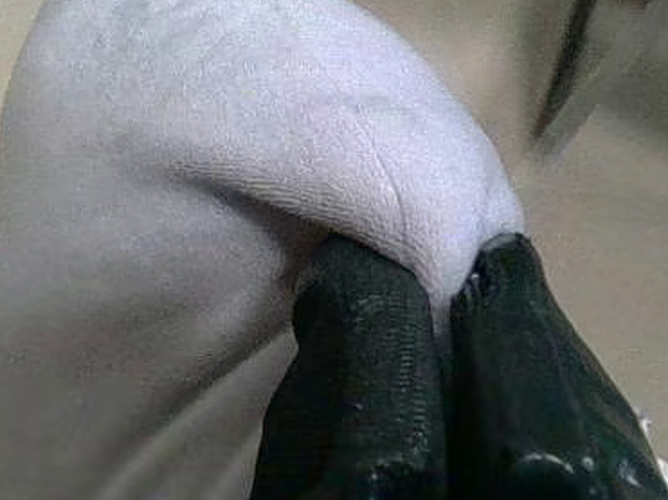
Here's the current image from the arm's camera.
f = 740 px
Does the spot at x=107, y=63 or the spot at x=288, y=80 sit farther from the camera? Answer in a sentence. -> In this photo, of the spot at x=107, y=63 and the spot at x=288, y=80, the more distant one is the spot at x=107, y=63.
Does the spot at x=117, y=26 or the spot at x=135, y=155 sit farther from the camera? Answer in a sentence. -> In this photo, of the spot at x=117, y=26 and the spot at x=135, y=155, the more distant one is the spot at x=117, y=26.
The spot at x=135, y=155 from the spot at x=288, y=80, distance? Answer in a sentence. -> Between the spot at x=135, y=155 and the spot at x=288, y=80, the distance is 1.1 inches.
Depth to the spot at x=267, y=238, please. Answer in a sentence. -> The distance from the camera to the spot at x=267, y=238 comes out to 4.0 inches.
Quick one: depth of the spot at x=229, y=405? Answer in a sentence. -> From the lens, the spot at x=229, y=405 is about 4.5 inches away.
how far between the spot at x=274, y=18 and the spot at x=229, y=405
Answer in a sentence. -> The spot at x=229, y=405 lies at a distance from the spot at x=274, y=18 of about 2.4 inches.
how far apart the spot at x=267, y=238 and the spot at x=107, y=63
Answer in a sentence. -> Measured in 3D, the distance from the spot at x=267, y=238 to the spot at x=107, y=63 is 2.0 inches.
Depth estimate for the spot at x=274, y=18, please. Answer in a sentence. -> The spot at x=274, y=18 has a depth from the camera of 4.4 inches.
